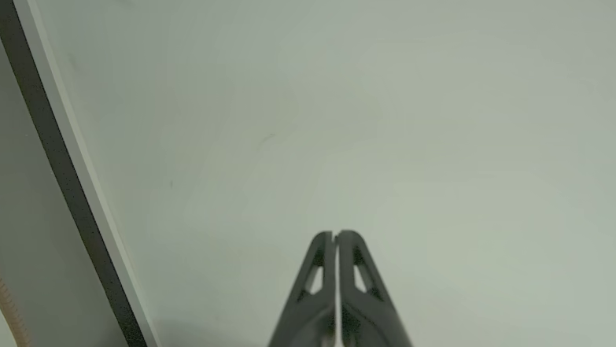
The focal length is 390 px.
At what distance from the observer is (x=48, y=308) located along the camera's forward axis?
632mm

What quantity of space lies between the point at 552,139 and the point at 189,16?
22.43 inches

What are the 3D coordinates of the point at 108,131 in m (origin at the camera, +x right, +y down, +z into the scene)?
(-0.322, -0.068, 0.640)

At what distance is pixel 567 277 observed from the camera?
2.211 ft

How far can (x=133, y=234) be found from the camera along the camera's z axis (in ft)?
2.367

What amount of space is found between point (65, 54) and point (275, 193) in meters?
0.377

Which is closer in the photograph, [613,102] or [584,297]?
[613,102]

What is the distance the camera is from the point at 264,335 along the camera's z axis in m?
0.798

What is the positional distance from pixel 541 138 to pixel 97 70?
0.687 m

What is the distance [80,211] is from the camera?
2.301ft

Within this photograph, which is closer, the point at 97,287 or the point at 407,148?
the point at 407,148

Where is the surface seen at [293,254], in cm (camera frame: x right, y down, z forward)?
(-2.7, 15.1, 70.8)

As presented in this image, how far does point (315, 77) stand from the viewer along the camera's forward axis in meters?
0.578

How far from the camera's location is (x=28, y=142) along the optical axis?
62.5cm

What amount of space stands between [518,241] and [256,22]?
0.565 metres

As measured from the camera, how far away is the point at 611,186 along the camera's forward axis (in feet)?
1.960

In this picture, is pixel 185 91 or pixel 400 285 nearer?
pixel 185 91

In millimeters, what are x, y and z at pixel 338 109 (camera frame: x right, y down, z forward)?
(48, -96, 594)

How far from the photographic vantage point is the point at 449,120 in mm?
585

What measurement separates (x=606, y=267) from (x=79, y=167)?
3.124ft

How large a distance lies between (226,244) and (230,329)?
22.1 centimetres
